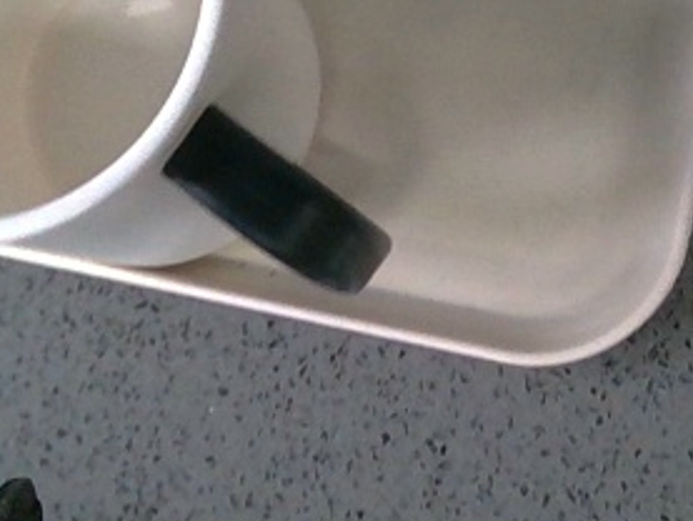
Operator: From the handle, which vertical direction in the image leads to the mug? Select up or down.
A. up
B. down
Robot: A
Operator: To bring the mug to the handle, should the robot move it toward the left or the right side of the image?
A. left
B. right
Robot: B
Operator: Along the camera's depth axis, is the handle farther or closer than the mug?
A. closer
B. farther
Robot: A
